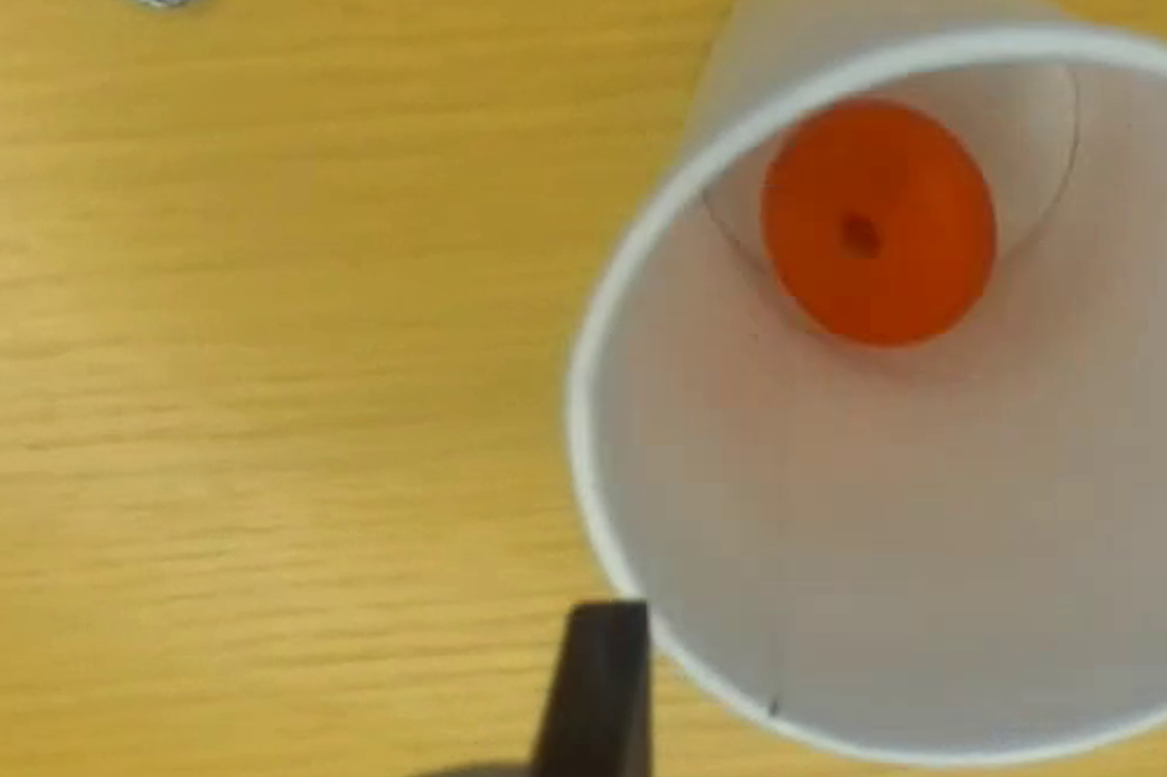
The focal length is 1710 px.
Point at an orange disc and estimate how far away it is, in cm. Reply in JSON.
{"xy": [897, 243], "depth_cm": 26.6}
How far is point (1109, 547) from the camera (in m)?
0.215
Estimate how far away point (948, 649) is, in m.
0.208
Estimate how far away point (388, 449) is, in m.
0.300
